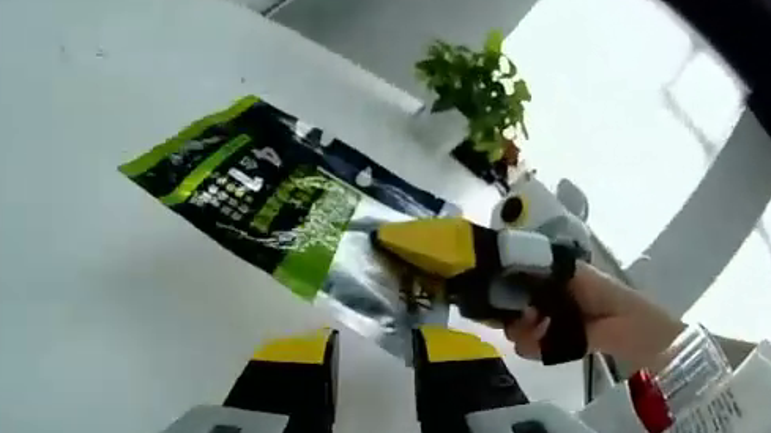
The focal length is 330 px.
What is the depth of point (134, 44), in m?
0.290
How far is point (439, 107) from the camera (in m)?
0.809
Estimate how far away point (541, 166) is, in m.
2.014
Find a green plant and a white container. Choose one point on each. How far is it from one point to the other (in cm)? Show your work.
Green plant: pixel (478, 84), depth: about 81.8 cm
White container: pixel (440, 131), depth: about 86.5 cm
Offset across the image: about 15.9 cm
Depth offset = 86.5 - 81.8 = 4.7 cm
Distance = sqrt(offset across the image^2 + depth offset^2) = sqrt(15.9^2 + 4.7^2) = 16.6 cm
